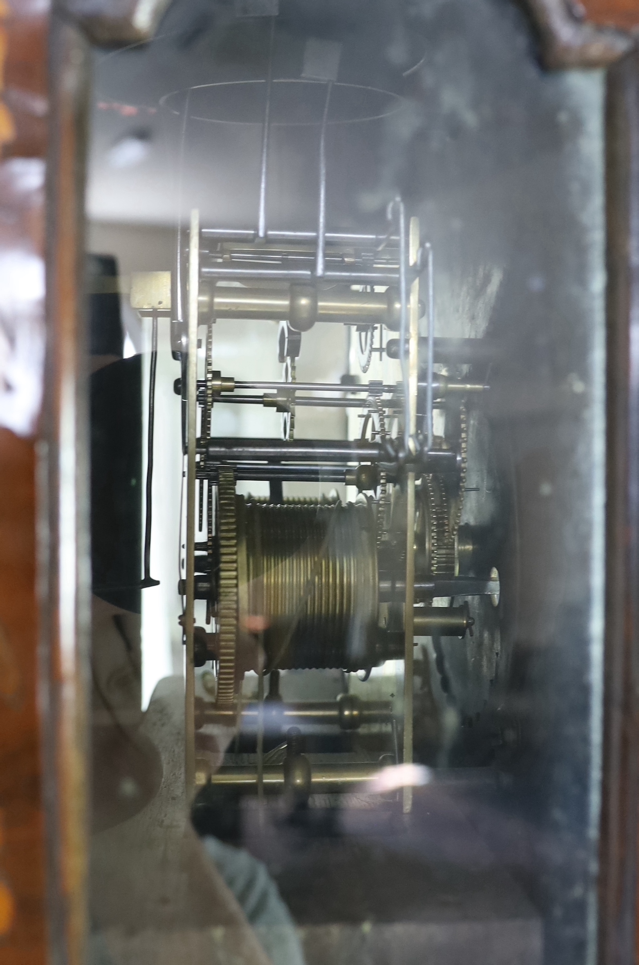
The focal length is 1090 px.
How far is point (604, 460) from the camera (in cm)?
24.0
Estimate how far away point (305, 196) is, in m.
0.361
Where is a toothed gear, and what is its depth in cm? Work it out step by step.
Position in the image: (227, 587)
Opposite edges: (227, 467), (227, 706)
Apparent span = 706 - 467 = 239 px
Actual span ~ 7.3 cm
Depth = focal length * actual span / apparent span = 1090 * 7.3 / 239 = 33.3 cm
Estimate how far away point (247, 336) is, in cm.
41.3
